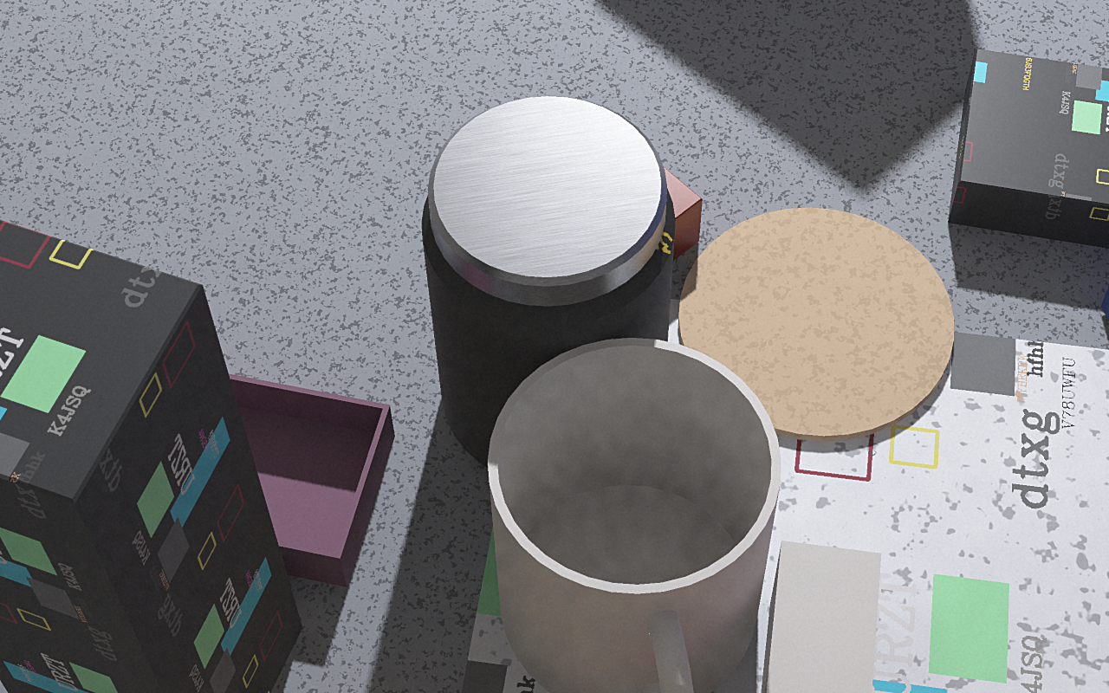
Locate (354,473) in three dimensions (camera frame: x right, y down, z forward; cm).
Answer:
(-7.3, 4.6, 71.0)

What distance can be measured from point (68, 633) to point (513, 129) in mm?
212

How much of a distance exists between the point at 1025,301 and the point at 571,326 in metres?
0.22

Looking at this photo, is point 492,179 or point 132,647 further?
point 492,179

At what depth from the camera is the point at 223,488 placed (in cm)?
56.3

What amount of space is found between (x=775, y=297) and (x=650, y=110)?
4.25 inches

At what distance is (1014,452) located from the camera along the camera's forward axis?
713mm

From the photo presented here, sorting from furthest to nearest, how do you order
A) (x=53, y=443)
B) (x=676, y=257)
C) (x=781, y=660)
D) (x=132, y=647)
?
(x=676, y=257)
(x=781, y=660)
(x=132, y=647)
(x=53, y=443)

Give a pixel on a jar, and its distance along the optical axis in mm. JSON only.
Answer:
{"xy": [540, 248], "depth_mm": 607}

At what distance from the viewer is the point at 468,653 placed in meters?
0.67

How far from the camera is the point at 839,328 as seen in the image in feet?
2.42

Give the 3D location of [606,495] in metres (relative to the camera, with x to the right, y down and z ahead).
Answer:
(0.019, 0.054, 0.701)

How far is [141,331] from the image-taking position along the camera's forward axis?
1.623 ft

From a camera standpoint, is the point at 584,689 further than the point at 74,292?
Yes

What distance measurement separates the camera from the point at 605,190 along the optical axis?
0.62m

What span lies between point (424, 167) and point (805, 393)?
18.4cm

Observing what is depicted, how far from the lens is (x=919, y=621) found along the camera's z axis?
0.68 metres

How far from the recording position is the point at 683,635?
23.97 inches
